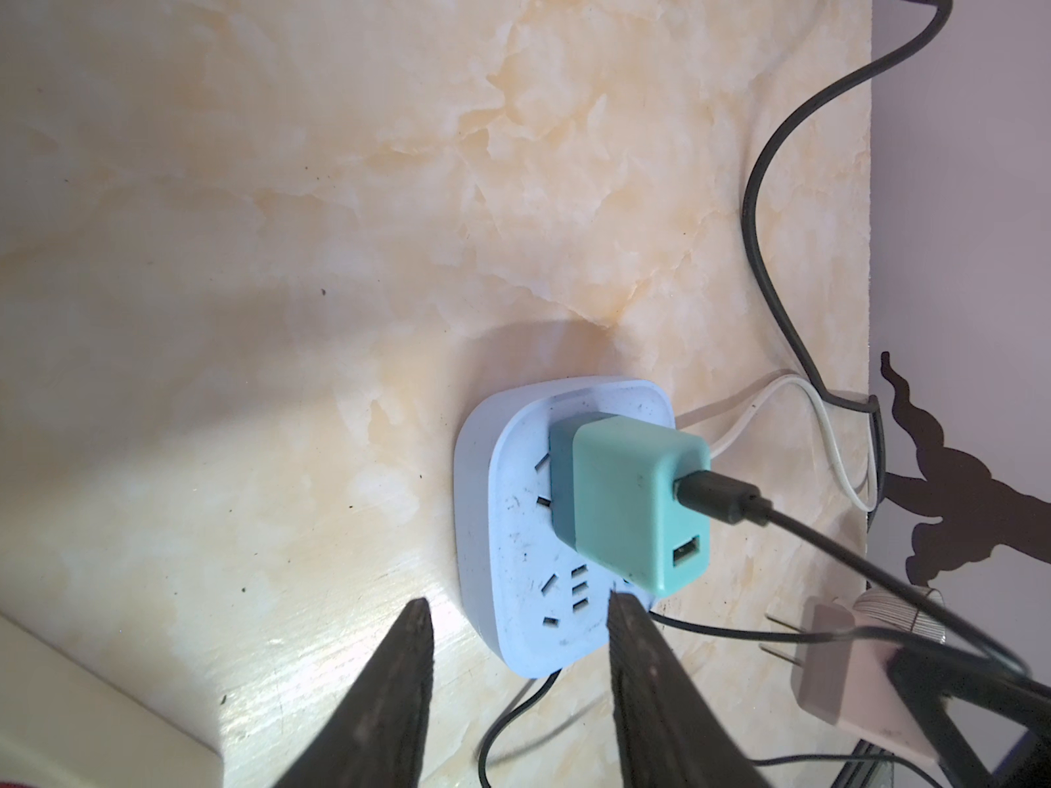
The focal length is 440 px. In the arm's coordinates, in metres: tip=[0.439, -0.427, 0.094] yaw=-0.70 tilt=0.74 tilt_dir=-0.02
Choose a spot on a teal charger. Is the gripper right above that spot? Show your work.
Teal charger: at (622, 506)
Spot straight below the gripper: (393, 527)
Offset right in the picture ≈ 0.043 m
Offset up in the picture ≈ 0.015 m
Picture right, in the arm's axes = (cos(yaw), sin(yaw)) = (cos(-0.70), sin(-0.70)) = (0.765, -0.644)
Picture up, in the arm's axes = (-sin(yaw), cos(yaw)) = (0.644, 0.765)
Move = offset right × picture right + offset up × picture up = 0.043 × (0.765, -0.644) + 0.015 × (0.644, 0.765) = (0.043, -0.016) m
Goal = tip + move = (0.439, -0.427) + (0.043, -0.016) = (0.482, -0.443) m
Length of the move = √(0.043² + (-0.016)²) = 0.046 m
Lined up (within 0.02 m)? 0.046 ≥ 0.02, so no
